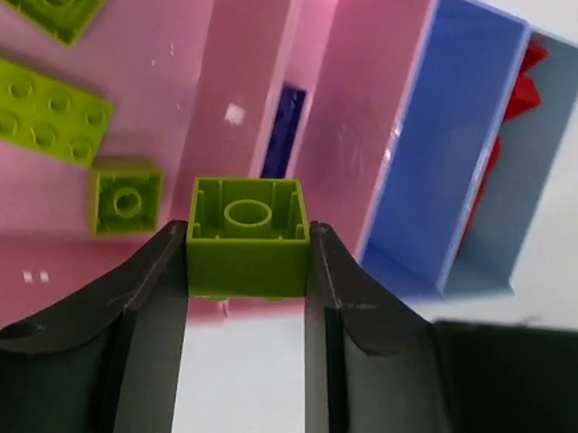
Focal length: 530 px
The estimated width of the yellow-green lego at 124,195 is three centimetres.
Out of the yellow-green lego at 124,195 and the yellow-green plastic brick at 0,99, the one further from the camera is the yellow-green lego.
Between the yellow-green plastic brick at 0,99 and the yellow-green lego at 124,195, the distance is seven centimetres.
